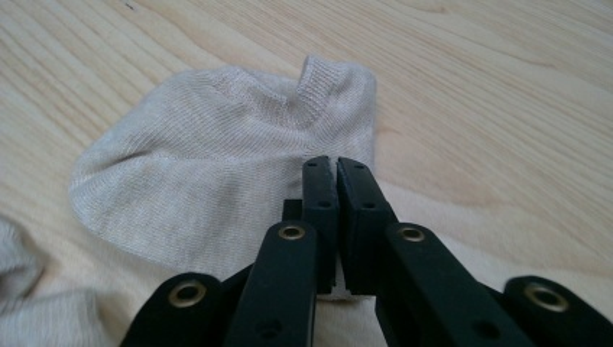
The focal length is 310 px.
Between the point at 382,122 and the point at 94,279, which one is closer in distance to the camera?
the point at 94,279

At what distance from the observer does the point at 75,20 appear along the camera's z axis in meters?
0.141

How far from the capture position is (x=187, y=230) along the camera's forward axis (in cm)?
8.6

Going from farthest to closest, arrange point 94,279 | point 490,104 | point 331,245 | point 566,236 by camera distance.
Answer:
1. point 490,104
2. point 566,236
3. point 94,279
4. point 331,245

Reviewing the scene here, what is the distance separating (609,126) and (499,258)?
0.331 feet

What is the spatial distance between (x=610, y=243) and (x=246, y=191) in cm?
14.0

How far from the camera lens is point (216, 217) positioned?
0.294ft

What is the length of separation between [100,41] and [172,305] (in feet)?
0.442

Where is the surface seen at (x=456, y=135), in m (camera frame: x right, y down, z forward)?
(0.066, -0.017, 0.136)

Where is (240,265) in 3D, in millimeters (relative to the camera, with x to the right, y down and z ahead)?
(-18, 25, 87)

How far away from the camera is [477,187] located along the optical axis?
12.5 cm

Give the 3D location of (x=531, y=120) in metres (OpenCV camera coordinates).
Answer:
(0.106, -0.025, 0.146)

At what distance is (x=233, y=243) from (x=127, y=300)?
38mm

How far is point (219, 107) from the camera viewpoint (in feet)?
0.326

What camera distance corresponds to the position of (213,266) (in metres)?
0.086

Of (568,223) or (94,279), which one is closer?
(94,279)

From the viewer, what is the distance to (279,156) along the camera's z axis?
0.331 ft

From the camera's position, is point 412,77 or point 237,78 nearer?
point 237,78

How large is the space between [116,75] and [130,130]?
0.056 m

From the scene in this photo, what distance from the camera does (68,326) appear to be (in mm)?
88

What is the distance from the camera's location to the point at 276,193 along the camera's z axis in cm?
9.7

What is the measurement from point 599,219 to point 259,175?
0.136m

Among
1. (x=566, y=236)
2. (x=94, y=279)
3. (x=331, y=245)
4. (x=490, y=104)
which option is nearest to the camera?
(x=331, y=245)
